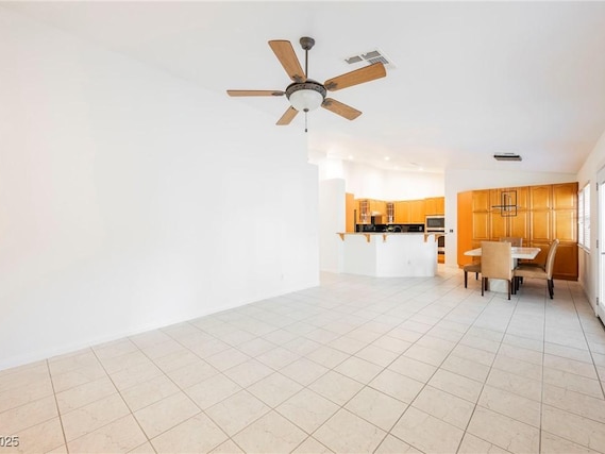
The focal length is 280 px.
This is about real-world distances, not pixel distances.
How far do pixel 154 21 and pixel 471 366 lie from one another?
4268 mm

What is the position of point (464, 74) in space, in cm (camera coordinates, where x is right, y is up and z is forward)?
(162, 152, 279)

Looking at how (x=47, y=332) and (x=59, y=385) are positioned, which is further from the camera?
(x=47, y=332)

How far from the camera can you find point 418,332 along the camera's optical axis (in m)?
3.22

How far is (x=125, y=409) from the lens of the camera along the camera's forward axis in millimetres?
1899

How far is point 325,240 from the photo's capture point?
24.5ft

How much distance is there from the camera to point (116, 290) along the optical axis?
306 centimetres

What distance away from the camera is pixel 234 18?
8.01 ft

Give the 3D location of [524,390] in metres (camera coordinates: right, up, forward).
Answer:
(1.66, -1.23, 2.09)

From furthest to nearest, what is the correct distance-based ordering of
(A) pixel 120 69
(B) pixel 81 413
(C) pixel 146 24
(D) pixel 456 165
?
(D) pixel 456 165 → (A) pixel 120 69 → (C) pixel 146 24 → (B) pixel 81 413

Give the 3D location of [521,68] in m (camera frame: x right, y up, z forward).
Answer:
(1.98, 1.44, 2.53)

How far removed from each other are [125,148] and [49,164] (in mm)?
713

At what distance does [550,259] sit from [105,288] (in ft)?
21.5

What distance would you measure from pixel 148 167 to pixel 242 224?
5.06 feet

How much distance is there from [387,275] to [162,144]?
5380mm

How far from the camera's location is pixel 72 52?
9.09 ft

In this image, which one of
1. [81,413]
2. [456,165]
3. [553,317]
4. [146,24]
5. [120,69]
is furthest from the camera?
[456,165]

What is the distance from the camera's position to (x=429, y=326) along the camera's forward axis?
3394 millimetres

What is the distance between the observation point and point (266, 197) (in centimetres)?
469

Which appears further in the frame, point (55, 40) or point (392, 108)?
point (392, 108)

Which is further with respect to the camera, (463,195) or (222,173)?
(463,195)

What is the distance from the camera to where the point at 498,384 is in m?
2.17

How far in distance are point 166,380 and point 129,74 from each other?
3.27m
